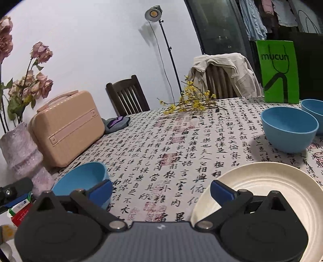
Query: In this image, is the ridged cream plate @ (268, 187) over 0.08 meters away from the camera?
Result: Yes
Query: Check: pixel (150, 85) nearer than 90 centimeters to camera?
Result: No
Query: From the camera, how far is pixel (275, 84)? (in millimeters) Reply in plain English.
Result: Measured from the camera, pixel (275, 84) is 454 millimeters away.
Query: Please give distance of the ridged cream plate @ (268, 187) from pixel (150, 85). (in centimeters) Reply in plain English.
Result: The straight-line distance between the ridged cream plate @ (268, 187) and pixel (150, 85) is 157.6 centimeters.
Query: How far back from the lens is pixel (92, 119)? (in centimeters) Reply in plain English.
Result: Pixel (92, 119) is at a depth of 61.7 centimeters.
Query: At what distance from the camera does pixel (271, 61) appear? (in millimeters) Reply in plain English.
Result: The camera is separated from pixel (271, 61) by 409 millimeters.
